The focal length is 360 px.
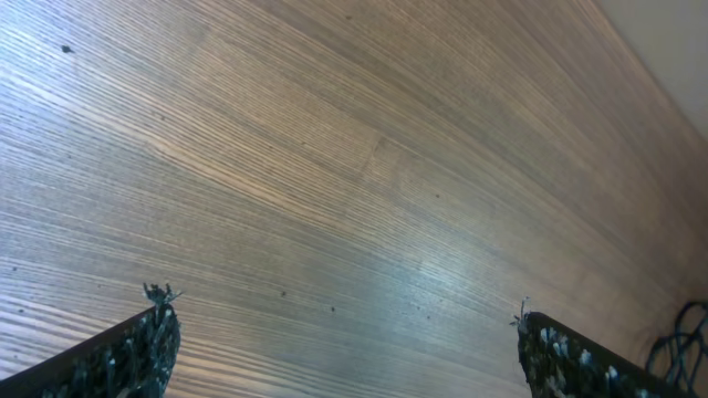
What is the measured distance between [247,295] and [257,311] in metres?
0.017

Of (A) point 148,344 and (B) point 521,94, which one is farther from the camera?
(B) point 521,94

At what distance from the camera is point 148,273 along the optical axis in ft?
0.861

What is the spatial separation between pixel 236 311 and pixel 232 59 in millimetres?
199

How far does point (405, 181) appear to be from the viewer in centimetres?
34.8

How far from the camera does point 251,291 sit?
0.297 meters

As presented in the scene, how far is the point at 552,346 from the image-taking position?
81 millimetres

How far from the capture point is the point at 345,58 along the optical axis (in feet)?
1.003

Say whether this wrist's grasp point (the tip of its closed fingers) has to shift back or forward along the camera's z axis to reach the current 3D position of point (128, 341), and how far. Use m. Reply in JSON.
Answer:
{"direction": "back", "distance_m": 0.021}

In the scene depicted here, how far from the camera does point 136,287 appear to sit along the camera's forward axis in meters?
0.261

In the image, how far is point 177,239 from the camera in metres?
0.268

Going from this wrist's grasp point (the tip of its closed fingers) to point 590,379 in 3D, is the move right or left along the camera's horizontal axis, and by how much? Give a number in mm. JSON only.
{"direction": "right", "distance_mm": 47}

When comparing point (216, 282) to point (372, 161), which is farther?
point (372, 161)

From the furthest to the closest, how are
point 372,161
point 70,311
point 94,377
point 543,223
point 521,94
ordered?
point 543,223 → point 521,94 → point 372,161 → point 70,311 → point 94,377

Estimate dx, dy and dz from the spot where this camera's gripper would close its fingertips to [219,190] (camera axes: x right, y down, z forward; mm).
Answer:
(-103, -41, 181)

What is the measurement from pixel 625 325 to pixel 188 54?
69.2cm

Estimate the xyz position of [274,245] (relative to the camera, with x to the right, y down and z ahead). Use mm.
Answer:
(-67, 38, 301)

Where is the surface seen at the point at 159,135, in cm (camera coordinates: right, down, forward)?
(-13.9, -4.6, 25.4)

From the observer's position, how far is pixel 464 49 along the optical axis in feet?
1.173

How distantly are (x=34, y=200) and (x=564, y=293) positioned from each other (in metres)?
0.565

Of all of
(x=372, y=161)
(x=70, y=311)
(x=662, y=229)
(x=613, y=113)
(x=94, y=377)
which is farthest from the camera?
(x=662, y=229)

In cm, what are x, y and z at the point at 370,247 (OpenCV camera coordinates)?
(1.4, 4.4, 34.0)

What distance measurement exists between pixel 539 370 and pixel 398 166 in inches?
10.49

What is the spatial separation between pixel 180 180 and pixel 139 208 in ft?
0.110

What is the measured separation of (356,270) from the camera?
0.337 meters

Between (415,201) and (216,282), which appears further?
(415,201)

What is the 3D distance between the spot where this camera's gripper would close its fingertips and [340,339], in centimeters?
26.4
